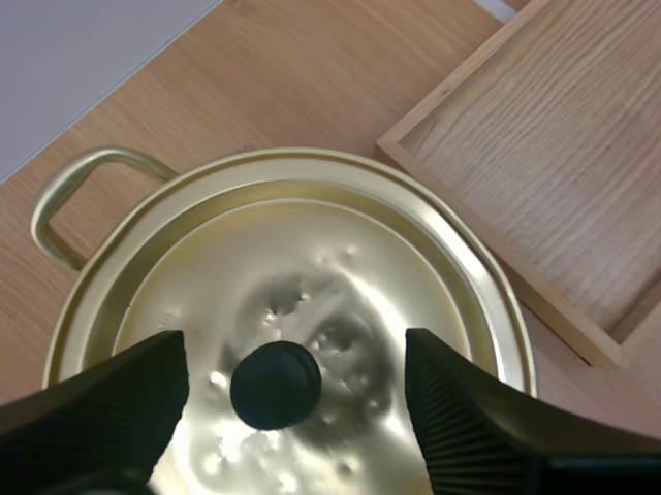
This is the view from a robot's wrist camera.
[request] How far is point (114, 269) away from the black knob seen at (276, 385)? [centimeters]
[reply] 8.0 cm
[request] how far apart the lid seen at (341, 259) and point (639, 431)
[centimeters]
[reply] 18.1 cm
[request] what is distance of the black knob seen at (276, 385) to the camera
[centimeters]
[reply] 11.5 cm
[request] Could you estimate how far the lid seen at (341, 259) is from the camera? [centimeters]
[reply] 15.1 cm
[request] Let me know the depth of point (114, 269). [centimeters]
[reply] 14.8 cm
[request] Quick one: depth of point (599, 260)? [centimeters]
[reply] 20.9 cm
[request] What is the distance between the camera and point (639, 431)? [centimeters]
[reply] 20.0 cm
